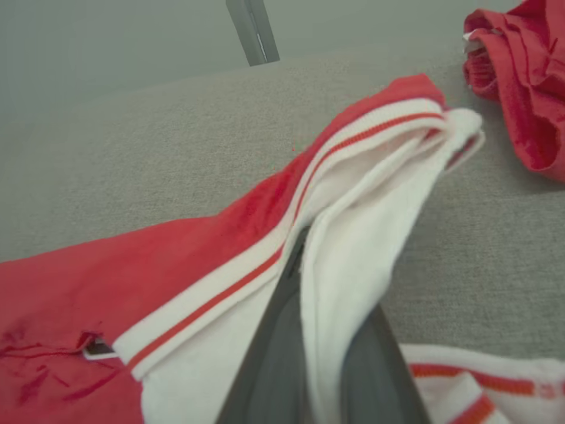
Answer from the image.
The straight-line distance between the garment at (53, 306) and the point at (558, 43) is 293 mm.
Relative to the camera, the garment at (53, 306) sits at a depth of 165 mm.
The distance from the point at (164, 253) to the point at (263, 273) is 66 mm.
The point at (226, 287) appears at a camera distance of 127 mm.
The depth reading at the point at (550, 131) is 125 mm.
